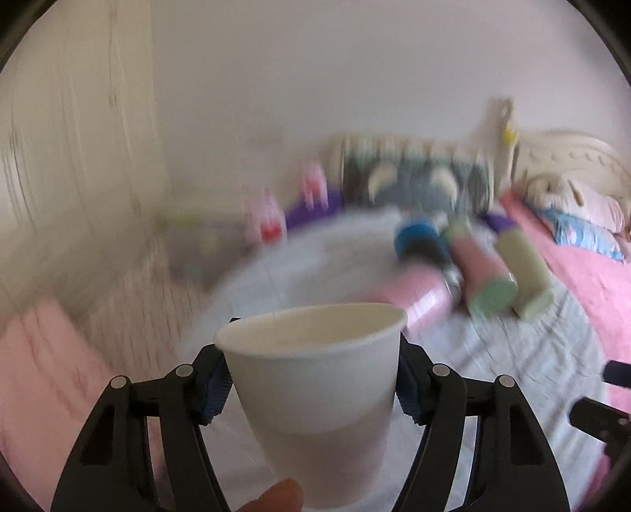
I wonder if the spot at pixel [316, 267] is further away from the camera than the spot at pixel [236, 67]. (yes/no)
No
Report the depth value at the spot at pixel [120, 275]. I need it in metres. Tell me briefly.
The range from the camera to the spot at pixel [120, 275] is 1.372 m.
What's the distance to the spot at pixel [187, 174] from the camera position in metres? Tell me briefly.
Seen from the camera, the spot at pixel [187, 174] lies at a depth of 1.597 m.
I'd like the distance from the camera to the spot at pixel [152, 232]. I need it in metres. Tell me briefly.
Relative to the camera, the spot at pixel [152, 232] sits at a depth of 1.615 m.
